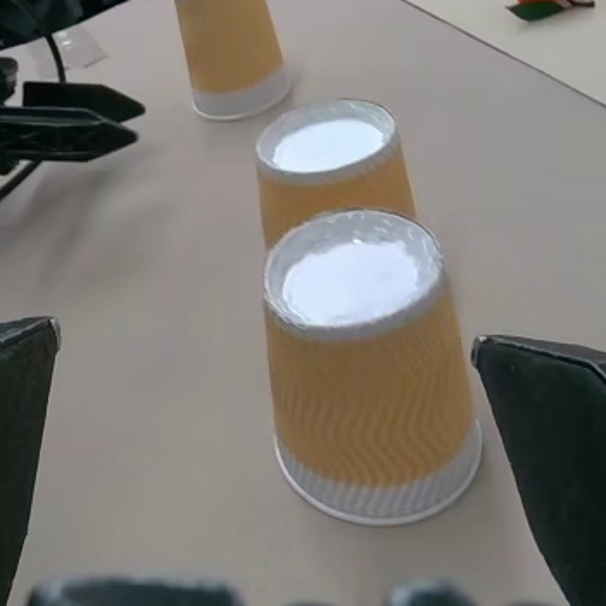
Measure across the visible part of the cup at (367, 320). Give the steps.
Physical size ≈ 10.2 cm
Edge pixels: (358, 211), (386, 524)
Size in pixels = √((386 − 358)² + (524 − 211)²) = 314 px
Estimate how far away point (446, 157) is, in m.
0.37
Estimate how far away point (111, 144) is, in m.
0.39
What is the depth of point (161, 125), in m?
0.48
